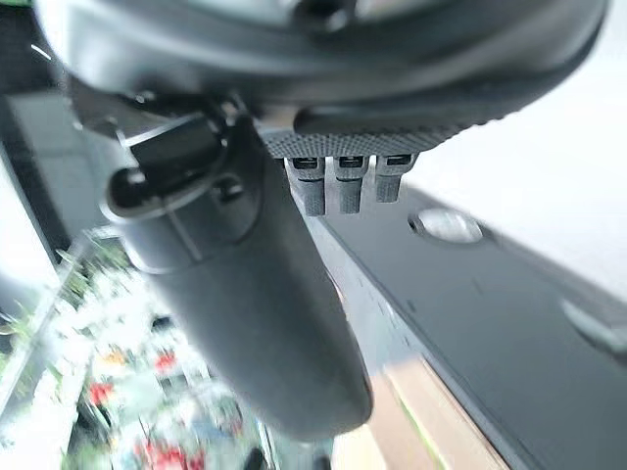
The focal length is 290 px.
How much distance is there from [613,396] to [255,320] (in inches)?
20.48

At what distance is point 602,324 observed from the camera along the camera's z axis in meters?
0.442

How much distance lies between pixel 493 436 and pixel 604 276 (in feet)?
1.194

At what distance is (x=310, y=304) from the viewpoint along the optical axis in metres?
0.067

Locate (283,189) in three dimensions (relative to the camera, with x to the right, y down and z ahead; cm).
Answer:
(-0.6, -1.2, 6.4)

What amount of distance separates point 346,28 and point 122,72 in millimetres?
34

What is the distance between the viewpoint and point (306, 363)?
68 millimetres

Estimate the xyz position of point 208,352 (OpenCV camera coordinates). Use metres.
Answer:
(-0.023, 0.023, 0.064)

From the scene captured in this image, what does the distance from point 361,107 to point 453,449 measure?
0.437m

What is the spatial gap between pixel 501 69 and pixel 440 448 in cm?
43.3

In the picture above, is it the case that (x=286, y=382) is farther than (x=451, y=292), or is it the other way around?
(x=451, y=292)

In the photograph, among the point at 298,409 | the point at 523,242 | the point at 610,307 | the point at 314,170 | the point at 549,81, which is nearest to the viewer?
the point at 549,81

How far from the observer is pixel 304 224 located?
0.072m

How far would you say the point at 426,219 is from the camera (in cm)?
73.0

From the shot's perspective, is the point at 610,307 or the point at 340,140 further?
the point at 610,307

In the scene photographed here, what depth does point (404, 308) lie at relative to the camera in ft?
1.678

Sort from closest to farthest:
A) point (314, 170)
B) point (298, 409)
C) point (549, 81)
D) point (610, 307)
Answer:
point (549, 81), point (298, 409), point (314, 170), point (610, 307)

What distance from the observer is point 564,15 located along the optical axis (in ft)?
0.131

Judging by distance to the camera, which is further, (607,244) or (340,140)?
(607,244)

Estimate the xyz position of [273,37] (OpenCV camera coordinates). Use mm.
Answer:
(-5, -28, 40)

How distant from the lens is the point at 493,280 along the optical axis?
1.770ft

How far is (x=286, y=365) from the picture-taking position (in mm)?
66

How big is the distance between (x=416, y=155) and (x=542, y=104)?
2.034 ft
